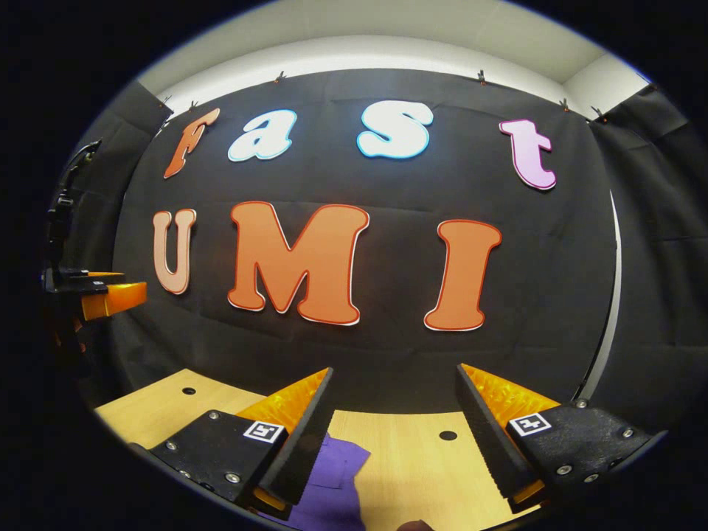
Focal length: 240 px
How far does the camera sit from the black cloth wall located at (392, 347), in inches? From the viewpoint of this photo, the black cloth wall located at (392, 347) is 21.0 inches away.
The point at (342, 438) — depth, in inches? The point at (342, 438) appears at a camera distance of 18.6 inches.
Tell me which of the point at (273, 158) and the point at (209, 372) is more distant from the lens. Of the point at (273, 158) and the point at (209, 372), the one with the larger depth is the point at (209, 372).
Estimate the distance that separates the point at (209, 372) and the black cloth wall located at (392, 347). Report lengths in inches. Measured point to point, the point at (209, 372) and the black cloth wall located at (392, 347) are 26.0 inches apart.
